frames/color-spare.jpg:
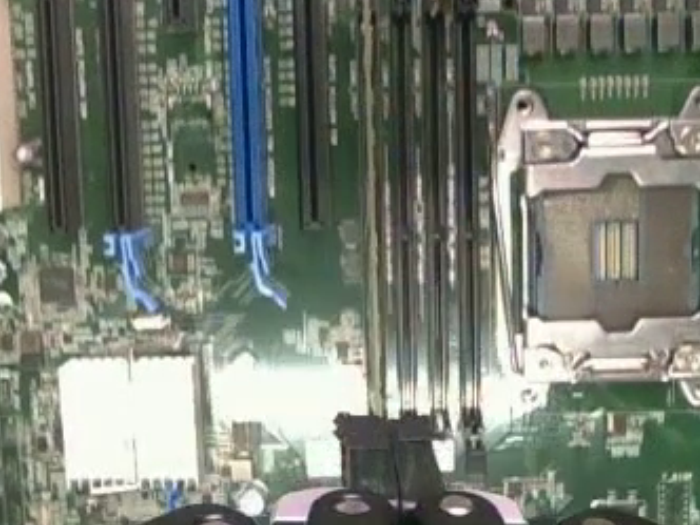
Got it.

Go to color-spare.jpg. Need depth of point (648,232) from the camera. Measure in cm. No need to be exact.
26 cm
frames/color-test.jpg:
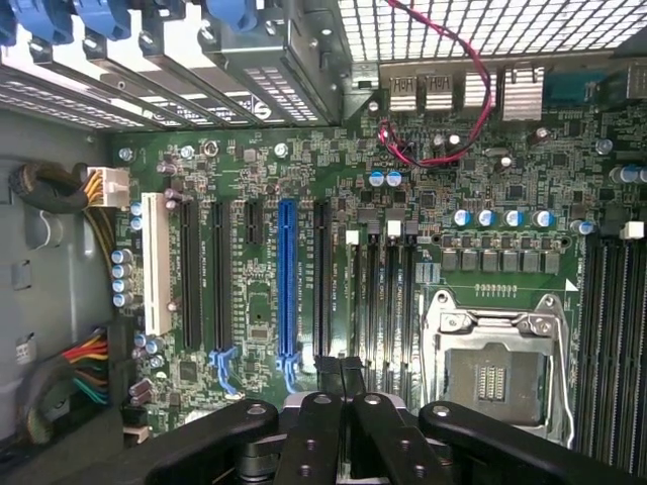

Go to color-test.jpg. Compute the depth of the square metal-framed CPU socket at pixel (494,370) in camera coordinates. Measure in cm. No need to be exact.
22 cm
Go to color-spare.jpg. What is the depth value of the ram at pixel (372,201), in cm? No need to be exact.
27 cm
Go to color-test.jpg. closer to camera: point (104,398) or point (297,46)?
Point (297,46)
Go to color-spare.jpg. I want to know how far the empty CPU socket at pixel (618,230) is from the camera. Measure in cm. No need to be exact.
27 cm
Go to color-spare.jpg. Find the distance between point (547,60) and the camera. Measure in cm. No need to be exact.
26 cm
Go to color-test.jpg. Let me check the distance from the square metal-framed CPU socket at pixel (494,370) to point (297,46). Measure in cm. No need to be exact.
19 cm
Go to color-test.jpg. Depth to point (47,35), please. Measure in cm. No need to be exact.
12 cm
